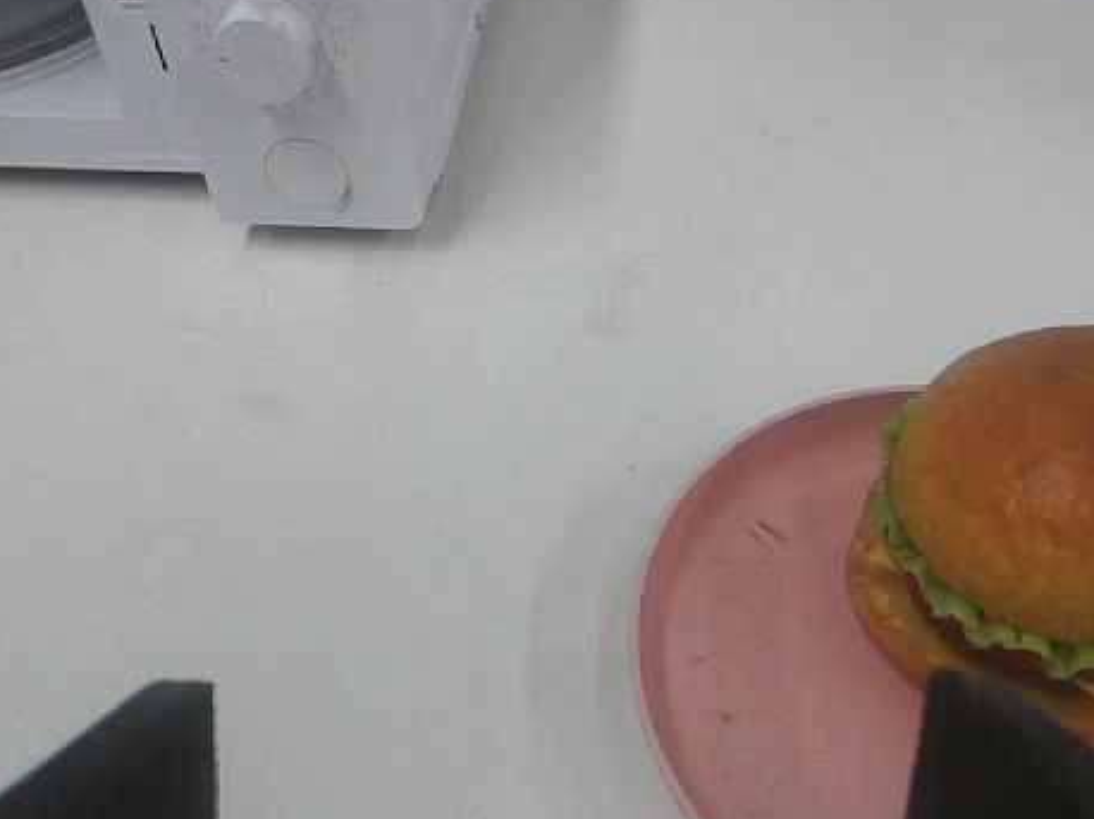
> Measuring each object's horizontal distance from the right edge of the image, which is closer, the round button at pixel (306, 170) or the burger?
the burger
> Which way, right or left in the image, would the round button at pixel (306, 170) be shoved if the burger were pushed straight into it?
left
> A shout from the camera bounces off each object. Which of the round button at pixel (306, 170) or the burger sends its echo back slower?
the round button
